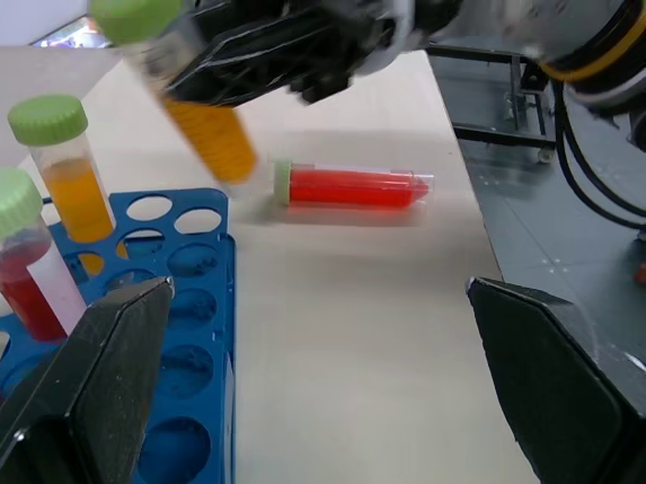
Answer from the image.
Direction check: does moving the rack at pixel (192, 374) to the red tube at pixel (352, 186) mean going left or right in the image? Right.
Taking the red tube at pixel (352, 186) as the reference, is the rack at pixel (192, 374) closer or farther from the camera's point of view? Closer.
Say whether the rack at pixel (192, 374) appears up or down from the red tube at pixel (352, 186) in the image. Down.
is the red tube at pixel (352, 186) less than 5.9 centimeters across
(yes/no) Yes.
